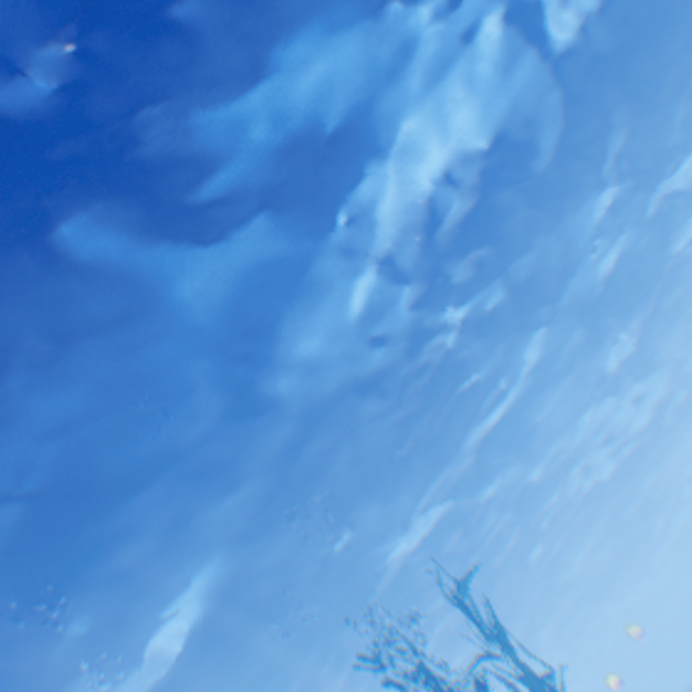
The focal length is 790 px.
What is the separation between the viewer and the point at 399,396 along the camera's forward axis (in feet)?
63.2

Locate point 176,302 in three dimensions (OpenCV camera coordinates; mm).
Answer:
(-2624, -692, 11990)

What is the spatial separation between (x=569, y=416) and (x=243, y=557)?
14.3 m

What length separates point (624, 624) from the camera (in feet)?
85.6

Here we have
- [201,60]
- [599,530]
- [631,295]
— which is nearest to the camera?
[201,60]

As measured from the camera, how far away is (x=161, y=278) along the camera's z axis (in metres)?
11.4

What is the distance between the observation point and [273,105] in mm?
10858

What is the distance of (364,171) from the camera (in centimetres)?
1329

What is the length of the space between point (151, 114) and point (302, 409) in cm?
832

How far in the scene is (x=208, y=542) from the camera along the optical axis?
1716 centimetres

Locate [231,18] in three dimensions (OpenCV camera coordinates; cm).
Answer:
(-144, -417, 941)

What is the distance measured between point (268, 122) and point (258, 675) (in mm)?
17232

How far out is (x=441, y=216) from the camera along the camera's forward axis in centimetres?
1584

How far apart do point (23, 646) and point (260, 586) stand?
6.59 meters

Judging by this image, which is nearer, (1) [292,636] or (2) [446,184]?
(2) [446,184]

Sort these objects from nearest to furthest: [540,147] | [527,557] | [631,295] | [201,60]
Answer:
1. [201,60]
2. [540,147]
3. [631,295]
4. [527,557]

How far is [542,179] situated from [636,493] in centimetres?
2904

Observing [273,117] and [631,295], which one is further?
[631,295]

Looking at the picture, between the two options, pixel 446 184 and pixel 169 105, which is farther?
pixel 446 184

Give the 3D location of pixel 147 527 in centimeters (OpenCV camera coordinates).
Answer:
(-379, 327, 1521)

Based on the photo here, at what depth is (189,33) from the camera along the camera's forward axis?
910cm

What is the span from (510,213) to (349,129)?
20.9 feet

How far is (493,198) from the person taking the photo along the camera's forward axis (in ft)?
55.3
